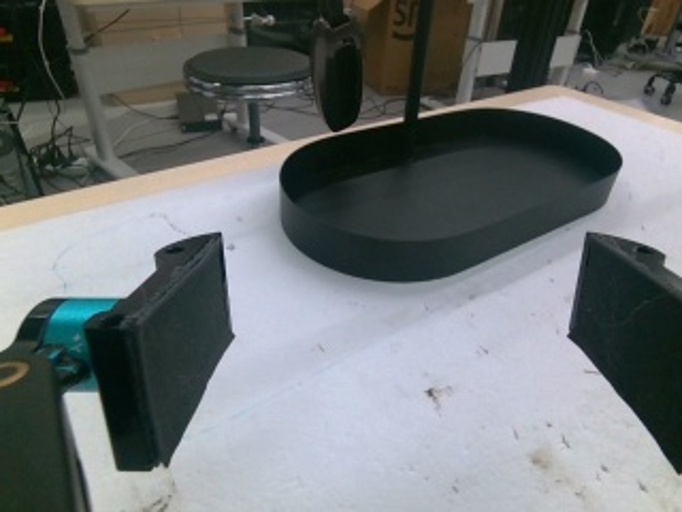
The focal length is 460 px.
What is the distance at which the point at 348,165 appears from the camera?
1.254 feet

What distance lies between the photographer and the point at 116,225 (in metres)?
0.314

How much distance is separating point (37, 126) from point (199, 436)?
222.2 centimetres

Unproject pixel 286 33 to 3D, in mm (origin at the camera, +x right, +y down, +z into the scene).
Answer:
(-304, -1260, 2625)

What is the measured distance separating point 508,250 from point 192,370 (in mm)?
266

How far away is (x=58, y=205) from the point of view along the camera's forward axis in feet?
1.091

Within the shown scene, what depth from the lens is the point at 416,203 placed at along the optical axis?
1.165ft

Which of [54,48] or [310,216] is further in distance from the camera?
[54,48]

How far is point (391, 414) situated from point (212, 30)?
193.9cm

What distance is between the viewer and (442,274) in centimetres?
27.8

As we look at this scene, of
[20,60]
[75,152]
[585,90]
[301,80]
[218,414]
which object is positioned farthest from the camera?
[585,90]

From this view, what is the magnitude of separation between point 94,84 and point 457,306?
1.642 m

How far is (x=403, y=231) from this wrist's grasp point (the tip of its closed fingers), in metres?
0.213

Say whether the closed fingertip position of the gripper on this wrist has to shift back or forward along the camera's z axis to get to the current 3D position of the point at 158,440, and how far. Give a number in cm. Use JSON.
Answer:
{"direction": "back", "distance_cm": 4.1}

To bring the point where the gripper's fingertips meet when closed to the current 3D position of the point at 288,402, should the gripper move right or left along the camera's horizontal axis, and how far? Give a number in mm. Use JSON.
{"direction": "left", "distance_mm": 37}

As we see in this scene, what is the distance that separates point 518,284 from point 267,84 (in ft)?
2.920

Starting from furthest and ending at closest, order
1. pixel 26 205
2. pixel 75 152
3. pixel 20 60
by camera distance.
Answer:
pixel 20 60 > pixel 75 152 > pixel 26 205

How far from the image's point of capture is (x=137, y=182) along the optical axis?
0.367m

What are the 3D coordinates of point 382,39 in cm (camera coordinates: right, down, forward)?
(23.2, -119.2, 253.6)

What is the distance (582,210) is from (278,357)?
259 mm

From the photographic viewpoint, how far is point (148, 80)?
166.2 cm

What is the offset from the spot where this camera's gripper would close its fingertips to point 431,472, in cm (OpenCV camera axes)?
(2.1, 7.8, 6.7)

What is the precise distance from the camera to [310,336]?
0.237m

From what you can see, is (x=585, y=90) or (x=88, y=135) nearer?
(x=88, y=135)

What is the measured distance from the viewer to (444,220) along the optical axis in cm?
33.6

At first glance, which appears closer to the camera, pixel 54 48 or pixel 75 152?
pixel 75 152

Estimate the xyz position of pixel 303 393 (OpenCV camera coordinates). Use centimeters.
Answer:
(-1.6, 6.2, 20.9)
